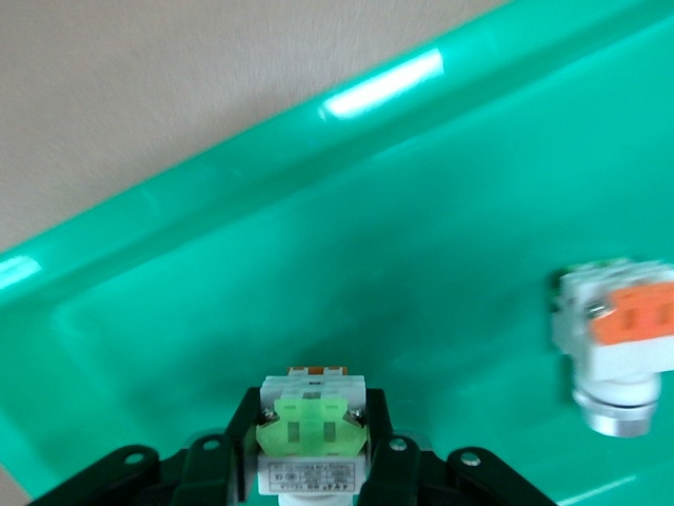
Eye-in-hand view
Camera-to-green-faced switch at pixel (313,432) range?
(1) 22.6 cm
(2) 14.3 cm
(2)
Estimate how far from the lens the spot at (583,310) is.
(1) 14.5 cm
(2) 6.8 cm
(1)
What distance separates the spot at (352,224) from the camera?
(1) 7.9 cm
(2) 29.9 cm
(3) 15.3 cm
(3)
Let me know the depth of the spot at (53,127).
(1) 26.8 cm
(2) 14.0 cm
(2)
Could you work out the distance between the green-faced switch at pixel (313,432) and the spot at (350,358)?
(1) 1.9 cm
(2) 3.6 cm
(3) 0.5 cm
(4) 1.0 cm
(2)
How far is the spot at (376,269) located from the spot at (583,310)?
(1) 7.6 cm
(2) 4.9 cm
(3) 11.8 cm
(4) 18.3 cm
(1)
Can you tell how far the spot at (350,358) is from the camera?
(1) 43.0 cm
(2) 27.1 cm
(3) 17.0 cm
(4) 68.2 cm
(3)
